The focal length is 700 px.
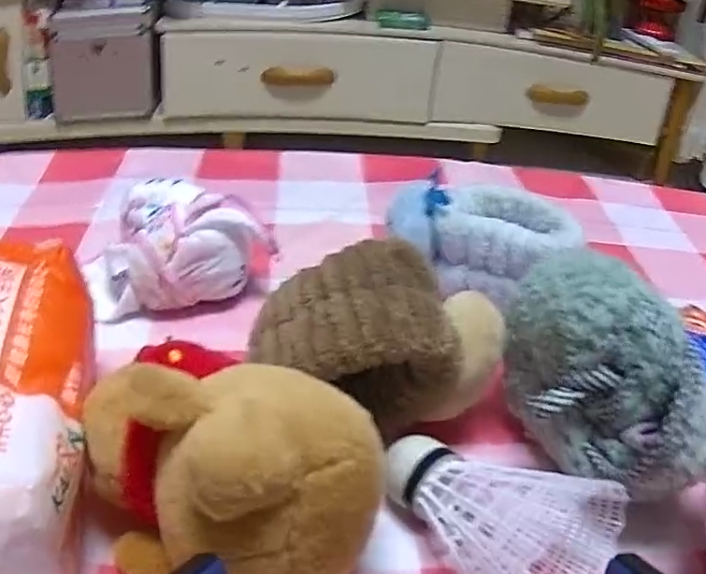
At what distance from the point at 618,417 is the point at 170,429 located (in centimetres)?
14.2

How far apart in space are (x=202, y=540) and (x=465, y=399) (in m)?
0.111

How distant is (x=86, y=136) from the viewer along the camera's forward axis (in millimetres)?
1415

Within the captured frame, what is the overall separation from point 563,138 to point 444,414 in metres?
1.375

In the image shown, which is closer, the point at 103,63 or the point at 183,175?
the point at 183,175

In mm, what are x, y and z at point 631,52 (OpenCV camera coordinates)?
(562, -510, 1324)

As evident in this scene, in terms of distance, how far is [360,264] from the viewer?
0.774 feet

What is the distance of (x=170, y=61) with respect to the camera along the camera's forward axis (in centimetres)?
125.8

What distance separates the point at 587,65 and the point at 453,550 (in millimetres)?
1325

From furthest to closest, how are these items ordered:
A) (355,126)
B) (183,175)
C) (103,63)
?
(355,126) > (103,63) > (183,175)

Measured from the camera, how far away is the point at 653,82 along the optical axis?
1350 mm

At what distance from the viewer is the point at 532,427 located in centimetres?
24.1

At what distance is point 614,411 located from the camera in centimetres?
21.7

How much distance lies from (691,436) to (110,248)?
0.252 meters

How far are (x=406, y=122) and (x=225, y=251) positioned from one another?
113.1 centimetres

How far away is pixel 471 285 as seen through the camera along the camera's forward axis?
1.035 ft

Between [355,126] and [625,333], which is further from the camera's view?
[355,126]

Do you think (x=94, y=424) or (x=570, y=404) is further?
(x=570, y=404)

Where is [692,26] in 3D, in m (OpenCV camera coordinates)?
(0.792, -0.665, 1.470)

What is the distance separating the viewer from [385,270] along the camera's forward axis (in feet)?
0.769

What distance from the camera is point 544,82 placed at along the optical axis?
4.411 ft

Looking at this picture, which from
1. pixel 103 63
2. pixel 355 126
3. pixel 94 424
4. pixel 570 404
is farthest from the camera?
pixel 355 126

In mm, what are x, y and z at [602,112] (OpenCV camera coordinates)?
(516, -385, 1388)
